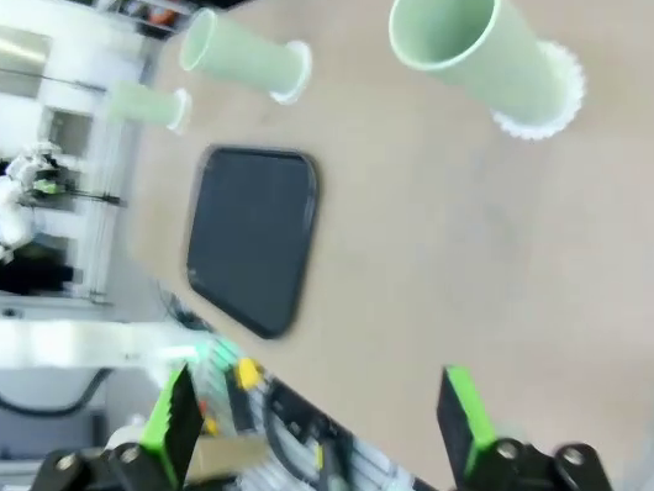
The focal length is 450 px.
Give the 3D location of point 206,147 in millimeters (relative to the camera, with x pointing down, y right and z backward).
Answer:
(-187, -227, -815)

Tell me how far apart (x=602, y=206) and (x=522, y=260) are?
0.286 ft

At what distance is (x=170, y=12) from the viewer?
2981mm

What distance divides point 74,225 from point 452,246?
13.926 ft

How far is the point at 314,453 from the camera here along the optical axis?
74.2 cm

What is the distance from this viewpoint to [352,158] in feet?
1.752

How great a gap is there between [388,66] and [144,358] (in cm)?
85.5

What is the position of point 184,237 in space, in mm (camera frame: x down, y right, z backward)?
(-17, -283, -861)

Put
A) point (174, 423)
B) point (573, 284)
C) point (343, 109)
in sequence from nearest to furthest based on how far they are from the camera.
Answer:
1. point (174, 423)
2. point (573, 284)
3. point (343, 109)

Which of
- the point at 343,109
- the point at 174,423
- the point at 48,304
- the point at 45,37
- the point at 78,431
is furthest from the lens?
the point at 78,431

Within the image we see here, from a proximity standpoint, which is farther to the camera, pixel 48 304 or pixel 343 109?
pixel 48 304

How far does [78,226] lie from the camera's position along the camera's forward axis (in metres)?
3.853

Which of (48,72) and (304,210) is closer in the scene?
(304,210)

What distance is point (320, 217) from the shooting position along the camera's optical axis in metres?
0.571

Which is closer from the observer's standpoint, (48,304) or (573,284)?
(573,284)

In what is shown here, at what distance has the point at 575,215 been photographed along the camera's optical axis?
1.103ft

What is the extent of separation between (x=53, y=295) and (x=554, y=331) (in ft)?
14.359

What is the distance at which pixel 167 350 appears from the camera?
101.6 centimetres

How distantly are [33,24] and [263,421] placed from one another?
13.666ft

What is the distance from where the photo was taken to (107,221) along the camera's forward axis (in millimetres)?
4012

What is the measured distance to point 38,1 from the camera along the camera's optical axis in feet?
10.181

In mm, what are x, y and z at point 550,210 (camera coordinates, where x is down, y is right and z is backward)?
(-31, 193, -353)

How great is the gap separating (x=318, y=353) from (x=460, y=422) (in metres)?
0.450
